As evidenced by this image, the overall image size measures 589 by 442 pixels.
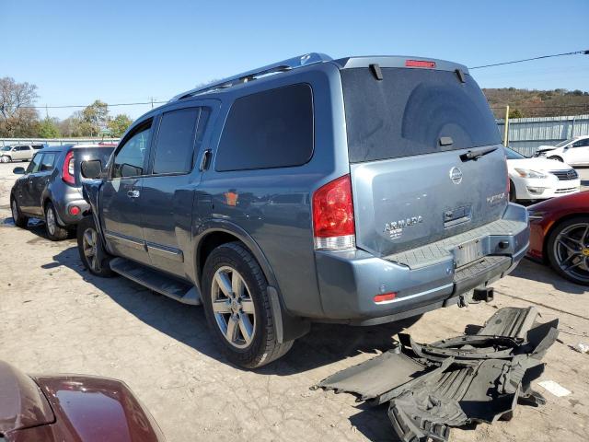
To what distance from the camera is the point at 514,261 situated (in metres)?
3.40

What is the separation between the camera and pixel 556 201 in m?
5.09

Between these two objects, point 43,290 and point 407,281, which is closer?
point 407,281

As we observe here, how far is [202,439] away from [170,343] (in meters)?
1.41

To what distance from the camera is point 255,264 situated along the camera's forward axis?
313 cm

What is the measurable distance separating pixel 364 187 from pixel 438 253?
0.67 meters

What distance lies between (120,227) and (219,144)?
6.64ft

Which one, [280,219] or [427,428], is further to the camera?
[280,219]

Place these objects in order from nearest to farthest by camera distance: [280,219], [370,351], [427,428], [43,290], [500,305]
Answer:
[427,428] → [280,219] → [370,351] → [500,305] → [43,290]

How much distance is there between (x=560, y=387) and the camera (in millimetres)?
2994

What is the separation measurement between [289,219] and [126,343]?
2.16m

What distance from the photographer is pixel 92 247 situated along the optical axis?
600 centimetres

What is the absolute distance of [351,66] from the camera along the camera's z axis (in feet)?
9.28

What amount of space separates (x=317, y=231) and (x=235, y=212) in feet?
2.55

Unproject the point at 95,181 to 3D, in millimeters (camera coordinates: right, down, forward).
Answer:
(-2412, -473, 5582)

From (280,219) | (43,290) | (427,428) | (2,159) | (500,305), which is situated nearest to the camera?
(427,428)

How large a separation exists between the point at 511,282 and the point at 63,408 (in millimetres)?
4776

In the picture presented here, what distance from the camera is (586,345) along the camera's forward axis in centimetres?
352

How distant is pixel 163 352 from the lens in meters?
3.81

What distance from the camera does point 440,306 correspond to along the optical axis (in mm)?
2910

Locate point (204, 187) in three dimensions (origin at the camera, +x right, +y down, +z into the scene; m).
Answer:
(-0.69, -0.26, 3.53)

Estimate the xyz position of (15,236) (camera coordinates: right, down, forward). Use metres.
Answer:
(-5.73, 0.31, 9.46)

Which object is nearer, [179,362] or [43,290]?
[179,362]
